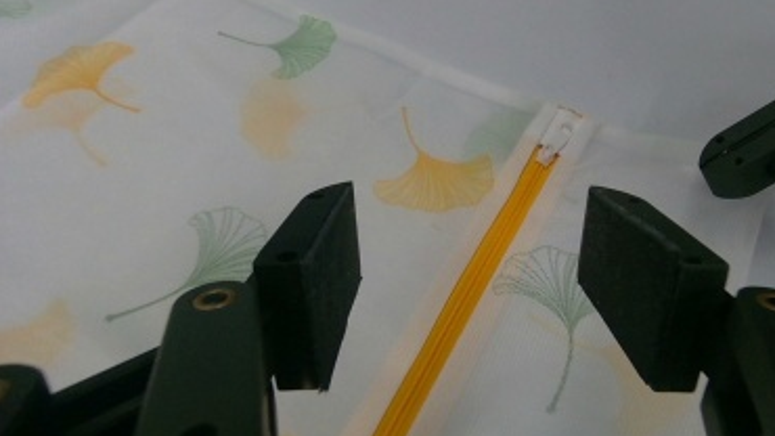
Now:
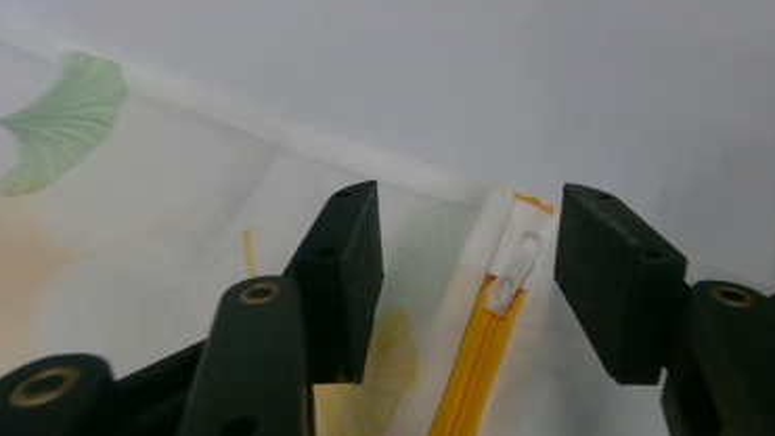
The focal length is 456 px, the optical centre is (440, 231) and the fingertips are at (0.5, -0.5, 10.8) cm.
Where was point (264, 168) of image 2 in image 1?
[409, 84]
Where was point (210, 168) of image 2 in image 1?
[379, 80]
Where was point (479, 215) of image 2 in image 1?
[532, 119]
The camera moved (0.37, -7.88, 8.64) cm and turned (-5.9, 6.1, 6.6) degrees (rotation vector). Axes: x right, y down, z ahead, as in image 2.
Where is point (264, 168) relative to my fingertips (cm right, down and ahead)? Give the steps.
Match in image 1: (409, 84)
Lens distortion: small
With the camera's turn undone = (409, 84) rotated by (5.9, -6.1, -6.6) degrees = (337, 35)
Shift in y = 35 - 168 = -133 px
Pixels from centre = 35 - 231 = -196 px
Depth = (focal length · move down - pixels from centre · move ahead) / shift = (456 · (-7.88) - (-196) · 8.64) / (-133) = (-3593.28 - (-1693.44)) / (-133) = -1899.84 / (-133) = 14.3 cm
Right of the camera = (x - centre x) · depth / focal length = (264 - 440) · 14.3 / 456 = -5.5 cm
Down from the camera = (y - centre y) · depth / focal length = (168 - 231) · 14.3 / 456 = -2.0 cm
From the fingertips = (right, down, depth) - fingertips = (-5.5, -2.0, 14.3) - (0.5, -0.5, 10.8) = (-6.0, -1.5, 3.5) cm
Between the fingers? no
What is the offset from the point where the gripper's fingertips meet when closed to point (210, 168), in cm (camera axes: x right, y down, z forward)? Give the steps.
Match in image 1: (379, 80)
Lens distortion: small
With the camera's turn undone = (379, 80) rotated by (5.9, -6.1, -6.6) degrees = (304, 33)
Shift in y = 33 - 168 = -135 px
Pixels from centre = 33 - 231 = -198 px
Depth = (focal length · move down - pixels from centre · move ahead) / shift = (456 · (-7.88) - (-198) · 8.64) / (-135) = (-3593.28 - (-1710.72)) / (-135) = -1882.56 / (-135) = 13.9 cm
Right of the camera = (x - centre x) · depth / focal length = (210 - 440) · 13.9 / 456 = -7.0 cm
Down from the camera = (y - centre y) · depth / focal length = (168 - 231) · 13.9 / 456 = -1.9 cm
From the fingertips = (right, down, depth) - fingertips = (-7.0, -1.9, 13.9) - (0.5, -0.5, 10.8) = (-7.5, -1.4, 3.1) cm
Between the fingers? no
